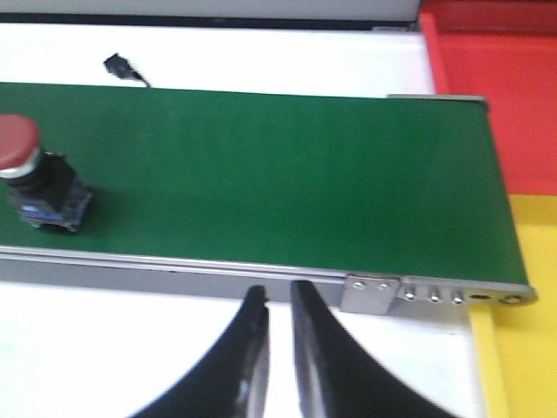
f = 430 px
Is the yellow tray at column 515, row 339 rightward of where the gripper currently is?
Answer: Yes.
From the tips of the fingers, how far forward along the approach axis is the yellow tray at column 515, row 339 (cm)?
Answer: 15.7 cm.
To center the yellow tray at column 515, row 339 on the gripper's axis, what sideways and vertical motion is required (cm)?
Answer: 16.6 cm right / 13.1 cm down.
